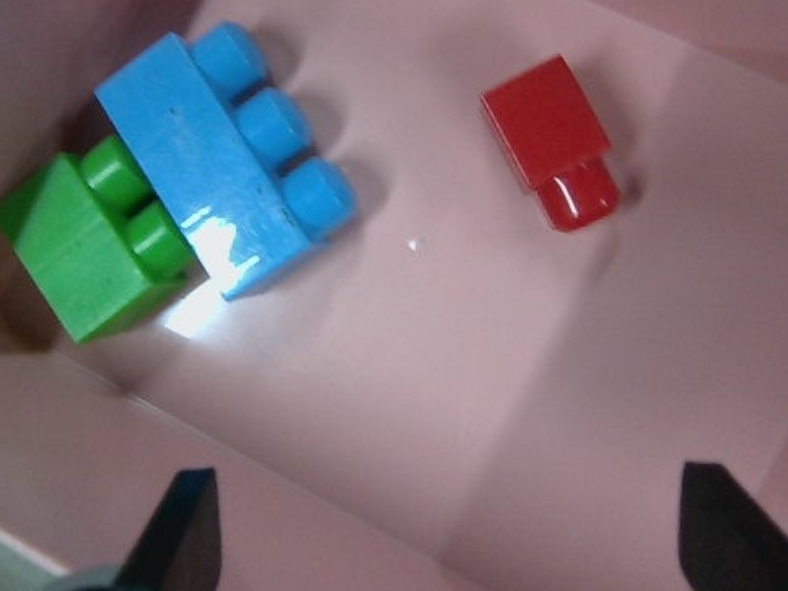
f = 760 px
Input: Quick check: fingertips to the green block at (98, 243), along the approach axis, how far?
Output: 12 cm
Input: Using the camera on my hand, how far up or down is the green block at (98, 243) from where I point?
Output: up: 3 cm
Input: Vertical offset of the blue block at (214, 137) w.r.t. gripper axis, gripper frame.
Output: up: 7 cm
